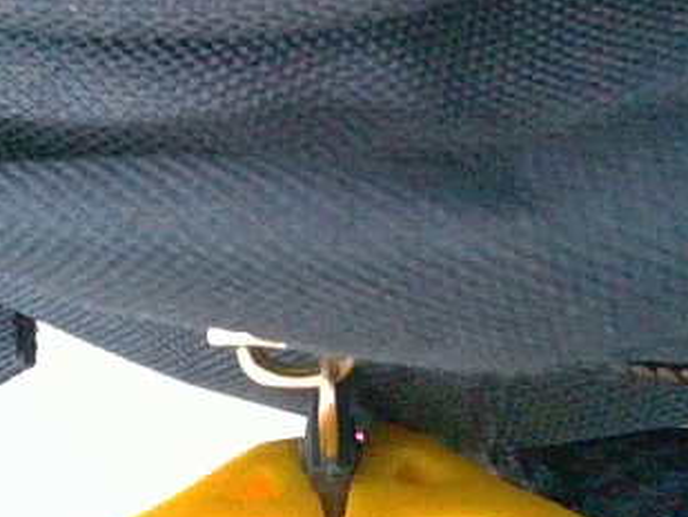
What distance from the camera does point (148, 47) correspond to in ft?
0.195

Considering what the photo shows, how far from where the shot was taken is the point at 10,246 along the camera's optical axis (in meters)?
0.063

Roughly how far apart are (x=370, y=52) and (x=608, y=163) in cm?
1.8

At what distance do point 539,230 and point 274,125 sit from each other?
1.9 cm

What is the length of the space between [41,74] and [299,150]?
0.063 ft

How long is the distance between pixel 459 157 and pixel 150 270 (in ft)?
0.075

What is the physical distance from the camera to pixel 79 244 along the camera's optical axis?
0.061 meters

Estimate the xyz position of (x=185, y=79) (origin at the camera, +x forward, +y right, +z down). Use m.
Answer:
(0.059, -0.011, -0.012)

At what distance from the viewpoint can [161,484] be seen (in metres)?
0.138

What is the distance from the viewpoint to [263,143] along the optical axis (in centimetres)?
6.1

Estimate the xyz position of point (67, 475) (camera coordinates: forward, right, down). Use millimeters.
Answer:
(140, -43, 34)

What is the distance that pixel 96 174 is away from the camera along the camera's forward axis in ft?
0.201

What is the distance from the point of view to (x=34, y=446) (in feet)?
0.462

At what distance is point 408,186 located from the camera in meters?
0.059

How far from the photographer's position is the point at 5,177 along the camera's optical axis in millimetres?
62

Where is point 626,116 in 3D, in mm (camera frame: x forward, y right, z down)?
(59, 19, -10)

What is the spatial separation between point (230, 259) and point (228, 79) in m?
0.012
